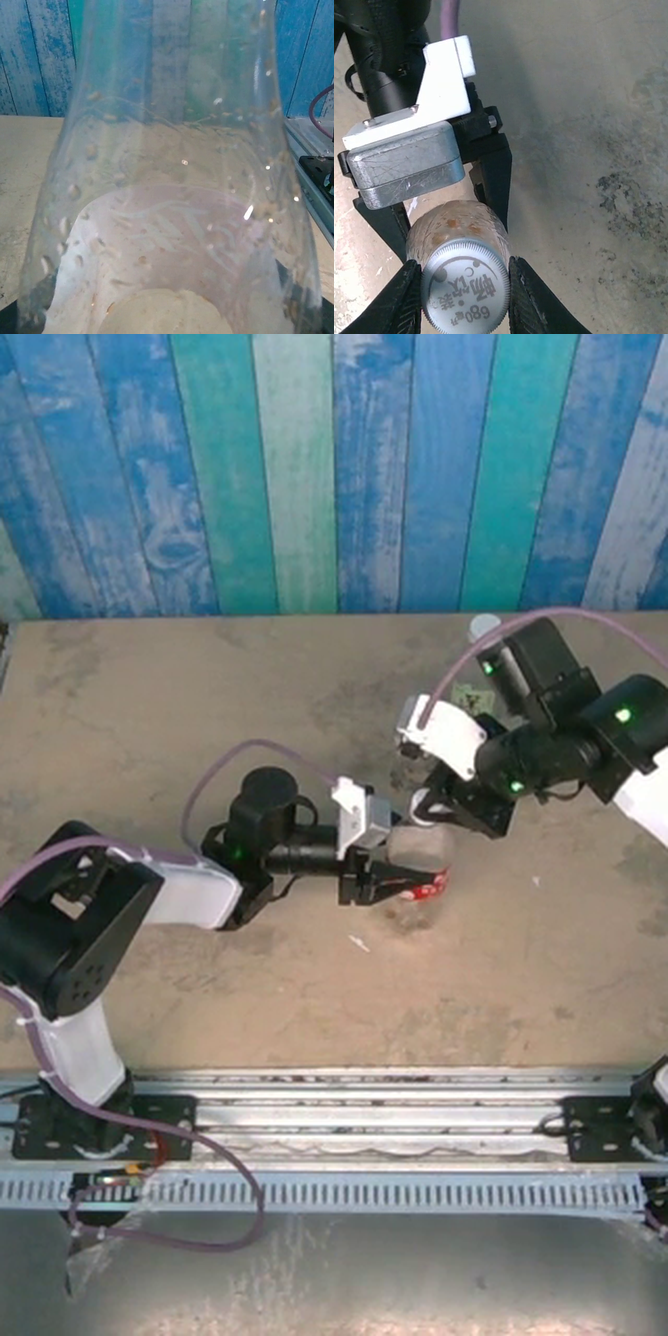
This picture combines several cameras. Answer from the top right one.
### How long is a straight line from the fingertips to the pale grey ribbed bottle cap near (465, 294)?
The fingertips are 7 mm from the pale grey ribbed bottle cap near (465, 294).

